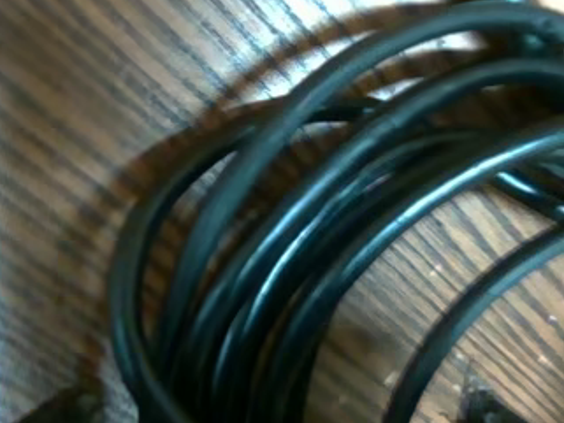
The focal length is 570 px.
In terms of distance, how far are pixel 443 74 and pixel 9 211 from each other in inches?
2.66

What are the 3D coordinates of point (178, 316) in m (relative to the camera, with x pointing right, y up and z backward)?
(-0.015, -0.015, -0.083)

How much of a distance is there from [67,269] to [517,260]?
2.65 inches

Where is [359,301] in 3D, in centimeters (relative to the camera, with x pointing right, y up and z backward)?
(1.4, -1.6, -10.3)

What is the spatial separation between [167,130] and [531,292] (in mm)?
76

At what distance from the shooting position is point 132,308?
0.082 metres

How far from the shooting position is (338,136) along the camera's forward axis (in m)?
0.094

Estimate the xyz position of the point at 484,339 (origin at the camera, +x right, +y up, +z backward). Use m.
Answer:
(0.040, -0.025, -0.111)

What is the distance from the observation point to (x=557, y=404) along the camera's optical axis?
12.0 cm

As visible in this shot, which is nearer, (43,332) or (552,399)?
(43,332)

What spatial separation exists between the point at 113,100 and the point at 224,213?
0.024m

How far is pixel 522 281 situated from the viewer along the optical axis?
0.362 feet

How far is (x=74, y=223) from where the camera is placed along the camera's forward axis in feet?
0.288

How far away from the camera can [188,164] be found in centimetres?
8.5

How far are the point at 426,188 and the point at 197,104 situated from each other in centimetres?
3.6

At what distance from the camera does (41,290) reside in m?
0.089

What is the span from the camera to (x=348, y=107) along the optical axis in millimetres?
90

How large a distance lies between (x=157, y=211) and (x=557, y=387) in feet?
0.302

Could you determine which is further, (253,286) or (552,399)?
(552,399)

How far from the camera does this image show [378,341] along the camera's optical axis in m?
0.106
